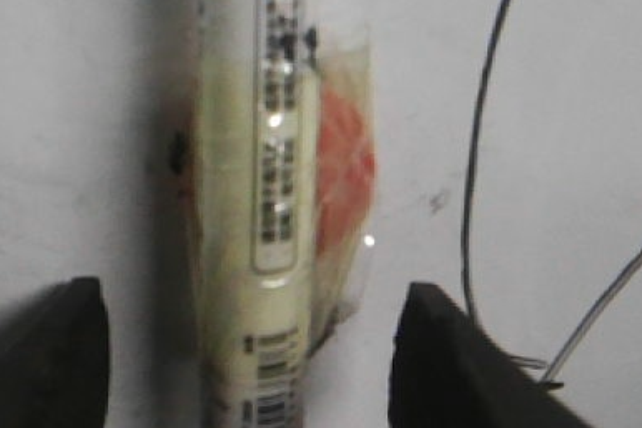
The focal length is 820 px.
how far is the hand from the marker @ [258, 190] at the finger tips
~2.9 centimeters.
